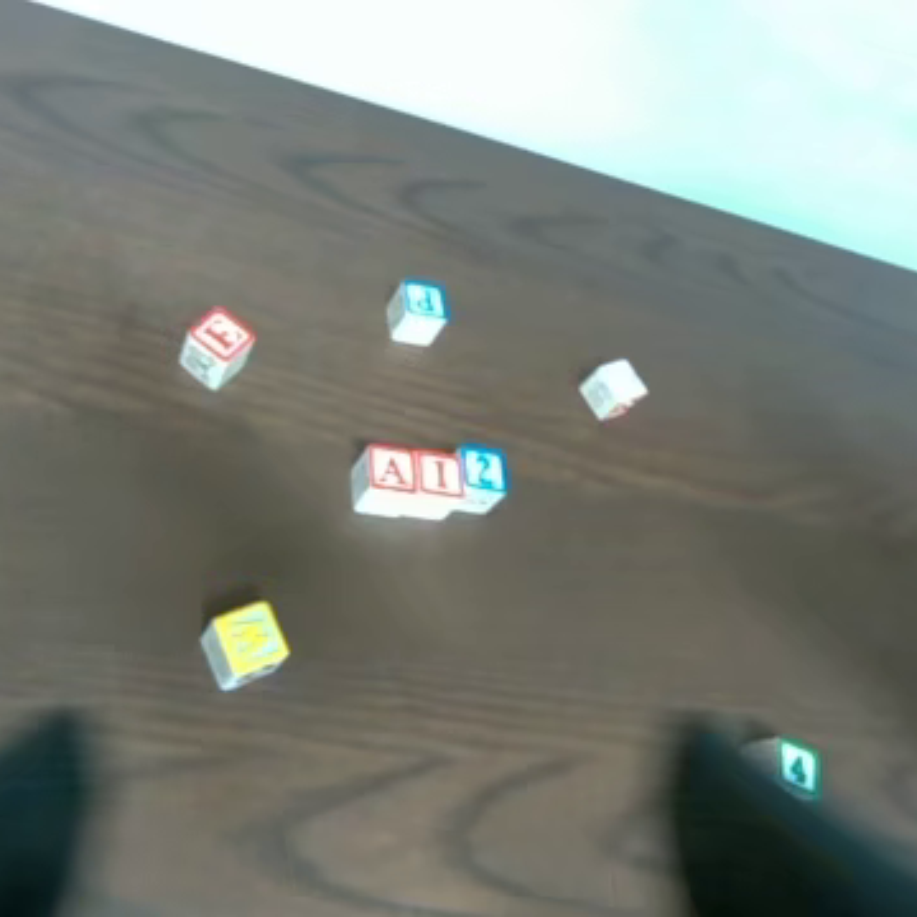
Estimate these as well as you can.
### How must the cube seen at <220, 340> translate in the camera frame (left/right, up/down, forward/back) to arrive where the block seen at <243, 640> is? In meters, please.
0.03 m right, 0.16 m down, 0.08 m back

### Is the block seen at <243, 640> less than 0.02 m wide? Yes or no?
No

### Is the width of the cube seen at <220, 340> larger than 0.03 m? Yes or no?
Yes

